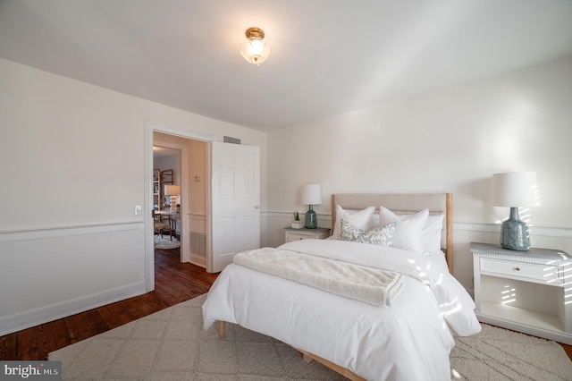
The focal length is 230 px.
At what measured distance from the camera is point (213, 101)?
306cm

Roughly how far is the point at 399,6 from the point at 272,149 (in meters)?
3.29

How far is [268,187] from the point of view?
15.4 feet

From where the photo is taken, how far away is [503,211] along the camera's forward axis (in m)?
2.41

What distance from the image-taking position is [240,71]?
2295 mm

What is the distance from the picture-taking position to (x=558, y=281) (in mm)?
1926

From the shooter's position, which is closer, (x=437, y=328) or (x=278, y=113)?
(x=437, y=328)

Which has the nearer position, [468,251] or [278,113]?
[468,251]

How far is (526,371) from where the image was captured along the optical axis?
63.2 inches

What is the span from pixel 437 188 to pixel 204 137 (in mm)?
3377

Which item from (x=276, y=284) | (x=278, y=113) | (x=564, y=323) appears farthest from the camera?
(x=278, y=113)

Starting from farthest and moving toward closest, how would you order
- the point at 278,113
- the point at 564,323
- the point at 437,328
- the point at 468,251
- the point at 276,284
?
the point at 278,113 > the point at 468,251 > the point at 564,323 > the point at 276,284 > the point at 437,328

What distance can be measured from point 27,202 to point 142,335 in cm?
171

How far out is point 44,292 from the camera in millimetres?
2285

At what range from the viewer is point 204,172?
4.20 m

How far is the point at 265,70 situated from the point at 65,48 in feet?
5.63

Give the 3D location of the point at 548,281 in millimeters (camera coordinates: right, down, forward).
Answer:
(2241, 775, 1953)

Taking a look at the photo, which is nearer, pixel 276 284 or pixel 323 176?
pixel 276 284

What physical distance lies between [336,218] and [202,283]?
217cm

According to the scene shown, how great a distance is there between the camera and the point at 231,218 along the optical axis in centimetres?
390

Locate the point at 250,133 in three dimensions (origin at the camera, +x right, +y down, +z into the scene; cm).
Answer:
(-68, -110, 442)

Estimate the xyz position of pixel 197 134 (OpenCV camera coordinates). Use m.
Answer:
(-1.37, -0.87, 3.56)

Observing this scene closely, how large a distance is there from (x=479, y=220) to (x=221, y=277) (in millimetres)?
2798
